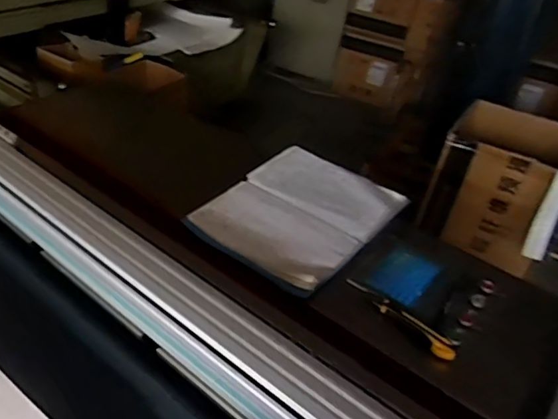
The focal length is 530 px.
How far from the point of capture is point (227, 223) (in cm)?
107.5

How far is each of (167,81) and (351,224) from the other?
1.44 metres

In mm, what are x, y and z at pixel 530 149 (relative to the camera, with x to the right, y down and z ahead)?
(1042, -260, 2469)

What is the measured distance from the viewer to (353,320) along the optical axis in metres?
0.95

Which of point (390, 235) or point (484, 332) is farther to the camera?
point (390, 235)

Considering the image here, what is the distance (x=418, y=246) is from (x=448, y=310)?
0.16 metres

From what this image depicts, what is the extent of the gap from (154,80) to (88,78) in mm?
310

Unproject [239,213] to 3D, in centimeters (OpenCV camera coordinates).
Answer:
(-8.8, 0.8, 112.1)

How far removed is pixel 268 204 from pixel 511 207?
1176 mm

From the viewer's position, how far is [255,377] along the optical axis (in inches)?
26.70

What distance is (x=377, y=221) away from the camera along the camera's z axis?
116.1 cm

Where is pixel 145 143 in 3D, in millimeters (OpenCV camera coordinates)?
(-512, -252, 1941)

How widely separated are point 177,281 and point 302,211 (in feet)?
1.50

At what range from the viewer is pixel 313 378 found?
0.69 metres

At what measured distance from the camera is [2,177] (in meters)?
0.89

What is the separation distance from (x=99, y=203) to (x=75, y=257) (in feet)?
0.38

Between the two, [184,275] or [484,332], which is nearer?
[184,275]

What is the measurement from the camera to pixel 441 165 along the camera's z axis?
7.073 feet

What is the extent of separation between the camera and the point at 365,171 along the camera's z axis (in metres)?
2.60

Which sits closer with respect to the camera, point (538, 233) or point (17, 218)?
point (17, 218)

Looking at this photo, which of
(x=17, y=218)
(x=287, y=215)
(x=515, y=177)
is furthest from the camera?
(x=515, y=177)

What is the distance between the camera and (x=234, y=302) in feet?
2.56

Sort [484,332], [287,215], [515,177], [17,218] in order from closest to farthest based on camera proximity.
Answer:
[17,218], [484,332], [287,215], [515,177]
